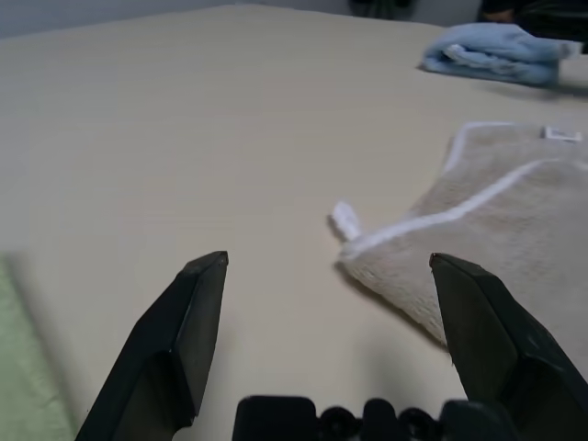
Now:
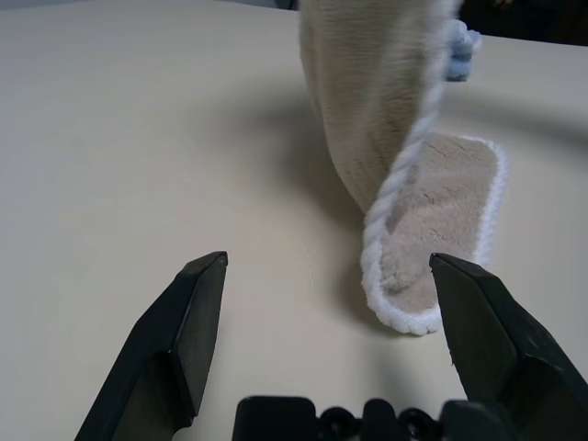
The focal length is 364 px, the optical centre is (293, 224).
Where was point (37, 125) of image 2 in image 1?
[134, 109]
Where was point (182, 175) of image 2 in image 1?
[260, 158]
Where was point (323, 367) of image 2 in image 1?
[391, 343]
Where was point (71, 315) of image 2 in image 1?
[165, 273]
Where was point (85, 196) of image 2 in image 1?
[176, 172]
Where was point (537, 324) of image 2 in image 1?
on the gripper
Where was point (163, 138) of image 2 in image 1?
[244, 124]
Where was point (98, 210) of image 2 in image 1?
[187, 186]
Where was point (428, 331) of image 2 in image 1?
hidden
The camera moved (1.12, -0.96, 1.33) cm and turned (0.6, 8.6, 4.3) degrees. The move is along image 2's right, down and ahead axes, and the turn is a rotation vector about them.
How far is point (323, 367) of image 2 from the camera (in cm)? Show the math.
Same point in image 1: (391, 343)
Lens distortion: small
With the camera's turn undone = (391, 343) rotated by (-0.6, -8.6, -4.3) degrees = (343, 338)
Parallax in y = 338 - 367 = -29 px
Pixels from centre = 338 - 224 = 114 px
Depth = (focal length * move down - pixels from centre * move ahead) / parallax = (364 * (-0.96) - 114 * 1.33) / (-29) = (-349.44 - 151.62) / (-29) = -501.06 / (-29) = 17.3 cm
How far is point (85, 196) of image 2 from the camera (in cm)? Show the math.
Same point in image 1: (176, 172)
Lens distortion: small
With the camera's turn undone = (176, 172) rotated by (-0.6, -8.6, -4.3) degrees = (109, 184)
Parallax in x = 109 - 85 = 24 px
Pixels from centre = 109 - 293 = -184 px
Depth = (focal length * move right - pixels from centre * move ahead) / parallax = (364 * 1.12 - (-184) * 1.33) / 24 = (407.68 - (-244.72)) / 24 = 652.4 / 24 = 27.2 cm
